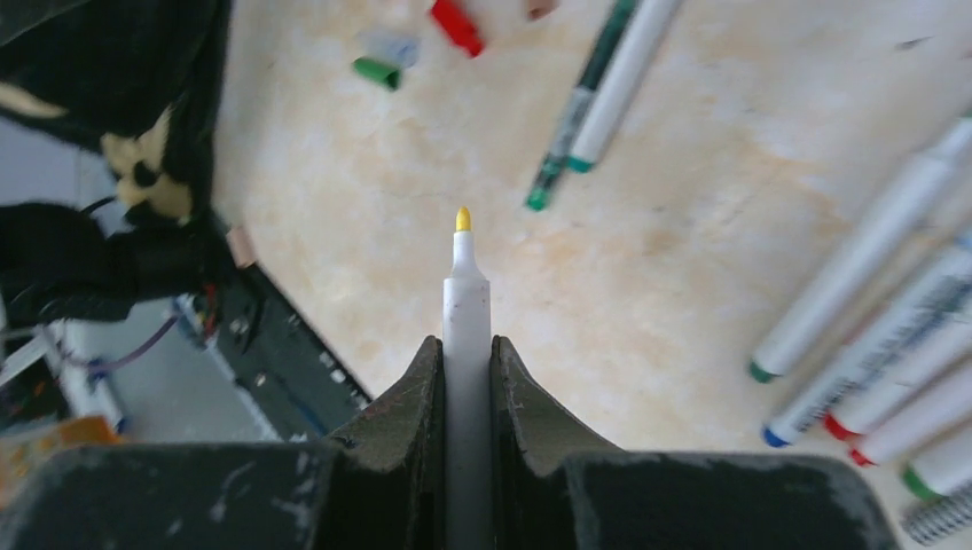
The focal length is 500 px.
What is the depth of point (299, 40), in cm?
32.9
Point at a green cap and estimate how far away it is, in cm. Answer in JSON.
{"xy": [383, 73], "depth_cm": 27.6}
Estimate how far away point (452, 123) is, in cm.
26.7
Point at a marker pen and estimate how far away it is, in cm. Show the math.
Position in the image: (926, 177)
Edges: (851, 234), (883, 262)
Apparent size = √((883 − 851)² + (262 − 234)²) = 43 px
Actual size ≈ 1.4 cm
Distance from the camera = focal length × actual size ÷ apparent size = 500 × 1.4 ÷ 43 = 16.3 cm
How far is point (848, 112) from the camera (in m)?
0.167
